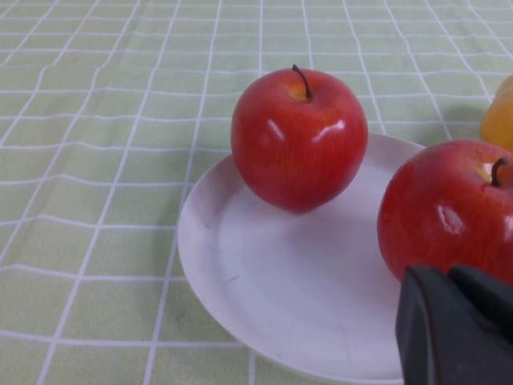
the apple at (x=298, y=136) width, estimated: 7.8 cm
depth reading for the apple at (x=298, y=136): 25.4 cm
